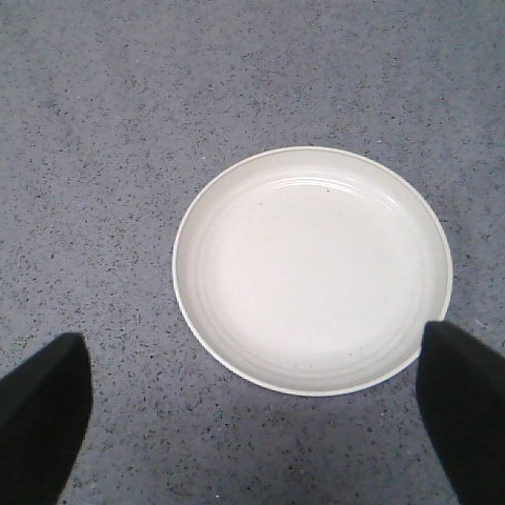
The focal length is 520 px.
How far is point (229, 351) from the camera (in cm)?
34.9
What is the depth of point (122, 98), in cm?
49.9
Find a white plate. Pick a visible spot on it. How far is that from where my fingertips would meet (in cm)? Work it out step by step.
Where the fingertips would meet: pixel (251, 360), depth ≈ 12.0 cm
White plate: pixel (312, 267), depth ≈ 38.9 cm
Ahead = object depth - fingertip depth = 38.9 - 12.0 = 26.9 cm
Right of the fingertips ≈ 4.6 cm
Down from the fingertips ≈ -0.2 cm
Total distance = √(ahead² + right² + down²) = √(26.9² + 4.6² + (-0.2)²) = 27.3 cm
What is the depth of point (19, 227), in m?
0.430
